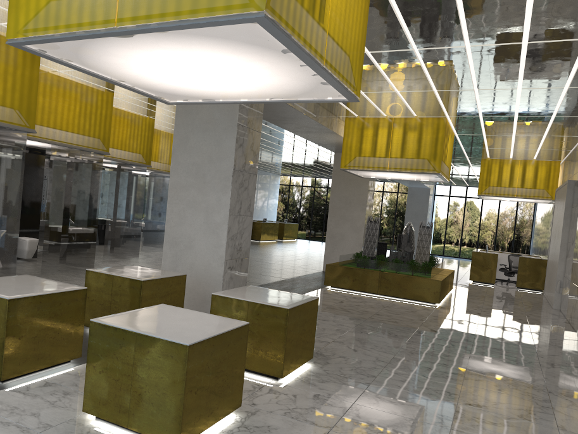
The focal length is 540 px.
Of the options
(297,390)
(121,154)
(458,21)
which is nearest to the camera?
(297,390)

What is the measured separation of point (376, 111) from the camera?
17763mm

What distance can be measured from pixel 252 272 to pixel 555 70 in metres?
12.5

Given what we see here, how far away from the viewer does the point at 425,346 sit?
40.4 ft

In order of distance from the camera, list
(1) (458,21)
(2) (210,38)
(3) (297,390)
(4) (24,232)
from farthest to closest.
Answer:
(4) (24,232) → (1) (458,21) → (3) (297,390) → (2) (210,38)

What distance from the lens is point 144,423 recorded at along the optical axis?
5.46 m

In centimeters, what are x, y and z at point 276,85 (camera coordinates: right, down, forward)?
(-17, -168, 706)

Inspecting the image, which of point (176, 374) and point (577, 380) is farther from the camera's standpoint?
point (577, 380)

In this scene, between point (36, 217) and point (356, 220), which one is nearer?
point (36, 217)

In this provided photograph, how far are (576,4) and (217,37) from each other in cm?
615

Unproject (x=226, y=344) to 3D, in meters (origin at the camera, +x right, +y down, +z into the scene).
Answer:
(-0.72, 1.46, 6.16)

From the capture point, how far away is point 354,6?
22.9ft

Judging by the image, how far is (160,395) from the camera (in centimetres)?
540

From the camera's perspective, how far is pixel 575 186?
21.1 meters

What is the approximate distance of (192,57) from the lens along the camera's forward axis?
5.87 metres

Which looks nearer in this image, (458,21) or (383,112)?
(458,21)

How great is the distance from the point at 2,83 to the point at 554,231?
72.6 ft

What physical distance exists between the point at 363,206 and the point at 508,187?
7406 millimetres

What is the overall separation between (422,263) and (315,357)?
11.1m

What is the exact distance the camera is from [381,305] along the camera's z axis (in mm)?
17344

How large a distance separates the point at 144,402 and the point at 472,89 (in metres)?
11.8

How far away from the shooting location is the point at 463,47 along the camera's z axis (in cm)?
1105

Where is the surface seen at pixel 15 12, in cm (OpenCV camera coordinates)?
(-293, -225, 542)
